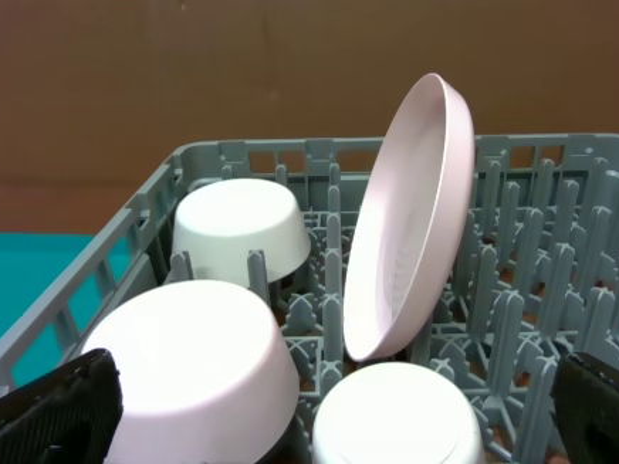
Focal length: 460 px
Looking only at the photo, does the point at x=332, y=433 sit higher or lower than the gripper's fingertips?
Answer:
In the photo, the point at x=332, y=433 appears lower than the gripper's fingertips.
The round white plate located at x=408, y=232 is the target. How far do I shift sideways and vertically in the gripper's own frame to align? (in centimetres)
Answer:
You'd move 5.1 cm to the right and 8.7 cm down.
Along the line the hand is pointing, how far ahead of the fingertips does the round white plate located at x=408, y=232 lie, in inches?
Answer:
About 9.1 in, forward only.
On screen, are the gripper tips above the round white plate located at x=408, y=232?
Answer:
No.
